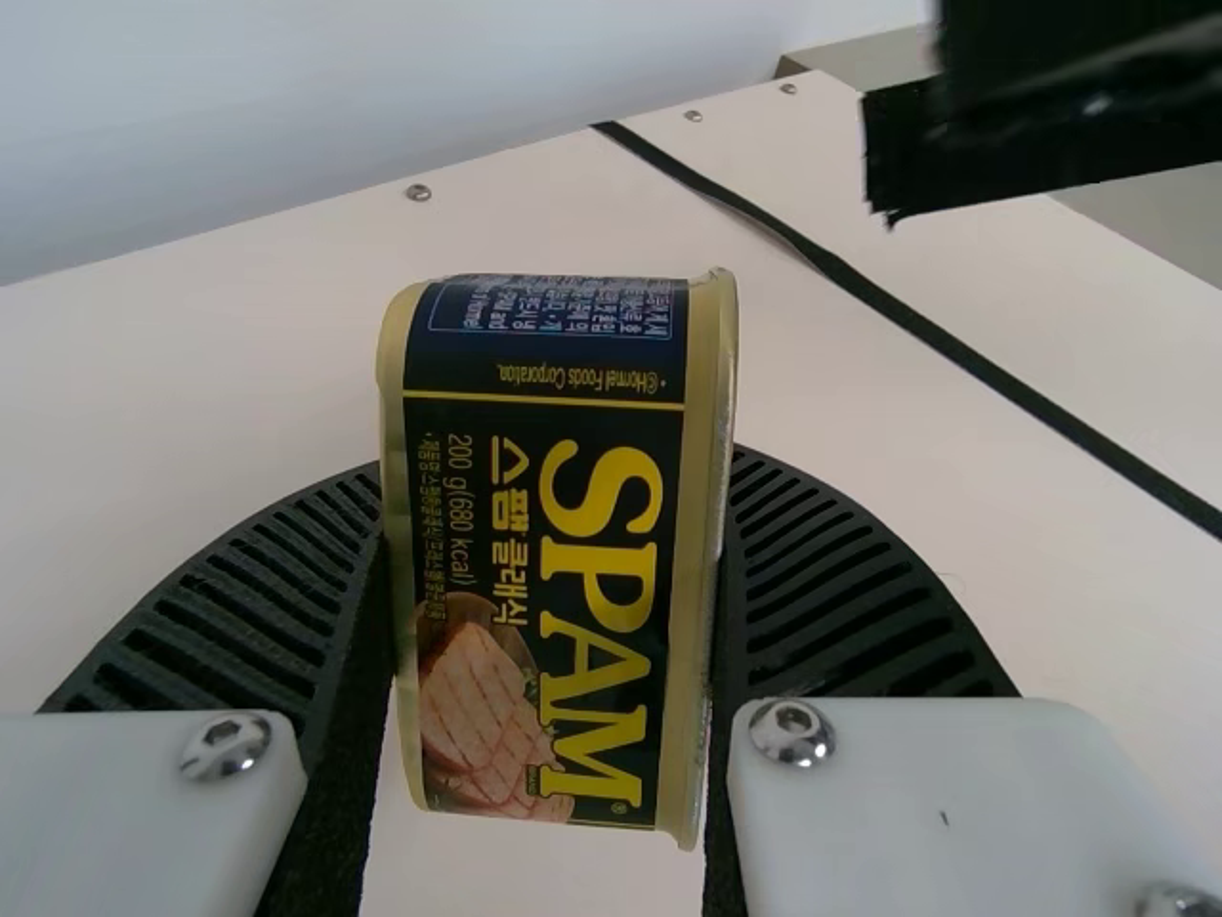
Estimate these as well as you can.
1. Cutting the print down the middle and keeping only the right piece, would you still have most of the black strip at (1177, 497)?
Yes.
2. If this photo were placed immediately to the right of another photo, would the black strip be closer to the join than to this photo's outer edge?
No.
